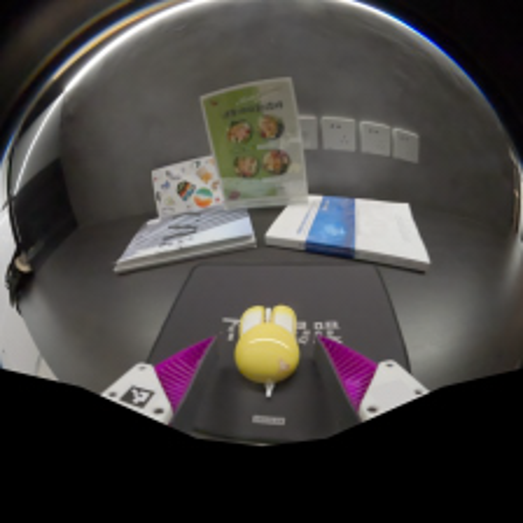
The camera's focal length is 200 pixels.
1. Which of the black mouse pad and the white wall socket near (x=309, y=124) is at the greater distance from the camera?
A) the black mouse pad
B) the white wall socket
B)
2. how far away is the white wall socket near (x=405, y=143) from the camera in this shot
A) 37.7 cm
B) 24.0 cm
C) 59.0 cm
A)
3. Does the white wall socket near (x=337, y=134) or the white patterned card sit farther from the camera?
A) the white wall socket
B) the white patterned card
B)
